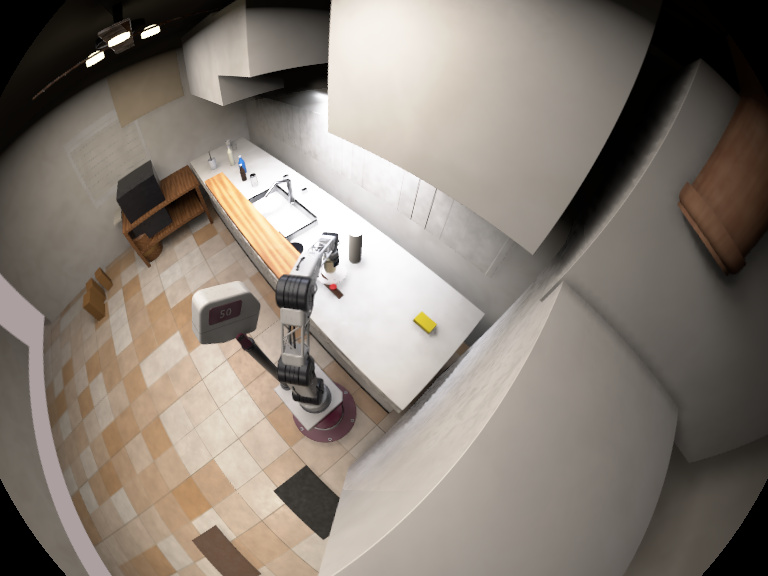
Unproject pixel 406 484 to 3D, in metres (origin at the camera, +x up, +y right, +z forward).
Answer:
(-0.363, 0.042, 0.380)

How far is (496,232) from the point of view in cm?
155.5

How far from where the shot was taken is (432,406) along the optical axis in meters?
1.008

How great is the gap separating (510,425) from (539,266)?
55.56 inches

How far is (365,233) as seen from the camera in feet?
6.479

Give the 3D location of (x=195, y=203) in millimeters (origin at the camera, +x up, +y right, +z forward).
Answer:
(1240, -2767, 2948)

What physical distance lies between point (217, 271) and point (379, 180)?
87.20 inches

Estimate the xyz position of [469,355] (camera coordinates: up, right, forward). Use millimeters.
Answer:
(-373, 472, 1342)

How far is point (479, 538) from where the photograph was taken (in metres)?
0.230

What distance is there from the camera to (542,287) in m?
0.740

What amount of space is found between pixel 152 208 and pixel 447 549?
3927mm

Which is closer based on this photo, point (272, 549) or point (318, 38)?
point (318, 38)

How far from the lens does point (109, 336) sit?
1.947m

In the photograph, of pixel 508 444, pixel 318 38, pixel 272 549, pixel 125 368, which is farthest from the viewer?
pixel 125 368

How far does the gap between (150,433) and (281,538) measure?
64.61 inches

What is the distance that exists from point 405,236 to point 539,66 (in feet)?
6.506

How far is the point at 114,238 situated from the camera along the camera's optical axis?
7.950ft

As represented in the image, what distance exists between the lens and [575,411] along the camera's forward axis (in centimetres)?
34.9

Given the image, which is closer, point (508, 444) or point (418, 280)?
point (508, 444)

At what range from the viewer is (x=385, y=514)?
0.308 meters

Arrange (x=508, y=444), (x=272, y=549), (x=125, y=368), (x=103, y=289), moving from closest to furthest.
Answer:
(x=508, y=444)
(x=272, y=549)
(x=125, y=368)
(x=103, y=289)

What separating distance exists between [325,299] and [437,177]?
1164 millimetres

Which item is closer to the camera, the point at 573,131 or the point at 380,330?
the point at 573,131
